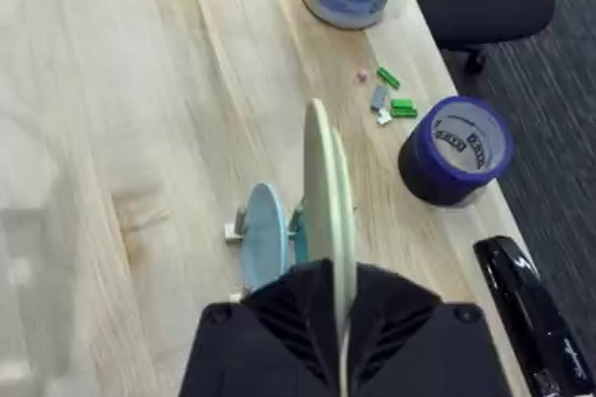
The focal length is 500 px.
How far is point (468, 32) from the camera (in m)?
1.168
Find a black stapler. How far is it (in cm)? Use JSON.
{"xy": [553, 362], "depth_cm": 47.2}
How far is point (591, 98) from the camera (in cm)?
187.8
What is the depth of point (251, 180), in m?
0.508
